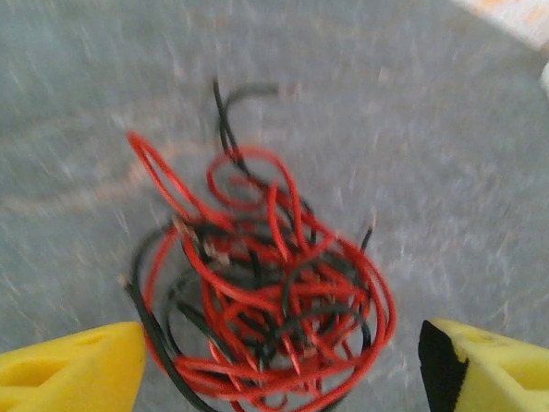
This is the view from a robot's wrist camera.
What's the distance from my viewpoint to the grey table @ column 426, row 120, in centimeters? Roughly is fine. Close to 31 centimeters.
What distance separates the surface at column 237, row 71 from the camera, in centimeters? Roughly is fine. It's 23 centimeters away.
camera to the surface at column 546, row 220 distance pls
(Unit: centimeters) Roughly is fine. It's 36 centimeters away.
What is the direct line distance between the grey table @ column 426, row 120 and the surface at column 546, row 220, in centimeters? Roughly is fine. ~17 centimeters
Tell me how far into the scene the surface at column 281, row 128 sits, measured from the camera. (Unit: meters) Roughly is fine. It's 0.24 meters away.
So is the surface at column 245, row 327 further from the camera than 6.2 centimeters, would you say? yes
